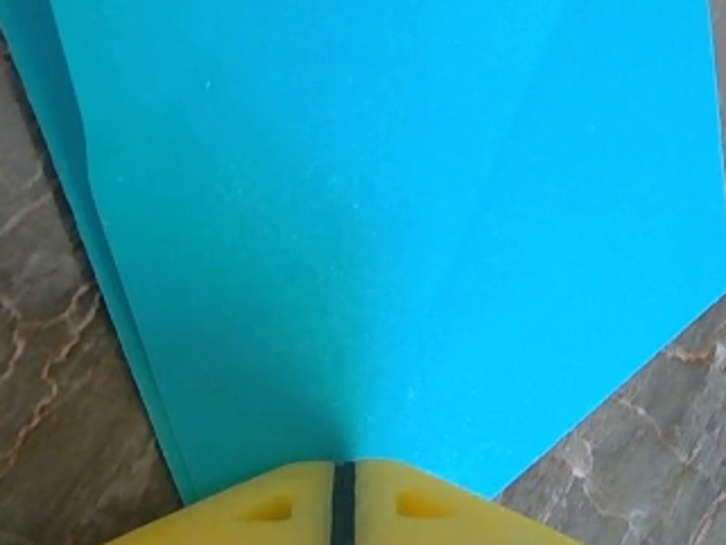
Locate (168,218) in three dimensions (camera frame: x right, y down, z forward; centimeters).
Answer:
(-1.7, -0.5, 7.6)

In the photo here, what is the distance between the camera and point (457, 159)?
98mm

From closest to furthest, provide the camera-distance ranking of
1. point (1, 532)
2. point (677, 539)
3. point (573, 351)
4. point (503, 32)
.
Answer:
point (1, 532), point (503, 32), point (573, 351), point (677, 539)

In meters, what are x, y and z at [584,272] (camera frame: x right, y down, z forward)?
(0.029, 0.000, 0.117)

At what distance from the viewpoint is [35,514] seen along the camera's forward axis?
0.08 metres

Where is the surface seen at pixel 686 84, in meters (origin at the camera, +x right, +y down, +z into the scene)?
(0.045, -0.026, 0.123)

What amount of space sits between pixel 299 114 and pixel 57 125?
0.076ft

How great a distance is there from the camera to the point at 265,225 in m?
0.08

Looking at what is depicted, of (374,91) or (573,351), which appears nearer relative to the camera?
(374,91)

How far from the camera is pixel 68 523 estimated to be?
0.08 meters

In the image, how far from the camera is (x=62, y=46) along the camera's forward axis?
0.07 meters

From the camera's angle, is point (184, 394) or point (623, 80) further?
point (623, 80)

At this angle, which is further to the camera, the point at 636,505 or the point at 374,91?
the point at 636,505

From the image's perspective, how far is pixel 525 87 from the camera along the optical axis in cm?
10.2

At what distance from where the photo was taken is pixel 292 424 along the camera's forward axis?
0.300ft

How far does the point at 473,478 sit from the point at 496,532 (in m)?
0.04

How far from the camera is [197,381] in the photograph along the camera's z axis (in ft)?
0.27

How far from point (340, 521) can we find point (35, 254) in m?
0.03

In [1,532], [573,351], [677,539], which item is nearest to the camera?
[1,532]

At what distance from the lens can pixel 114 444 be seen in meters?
0.08

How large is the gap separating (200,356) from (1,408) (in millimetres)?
18

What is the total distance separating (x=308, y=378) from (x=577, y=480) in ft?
0.18

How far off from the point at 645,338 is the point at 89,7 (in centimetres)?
9.4
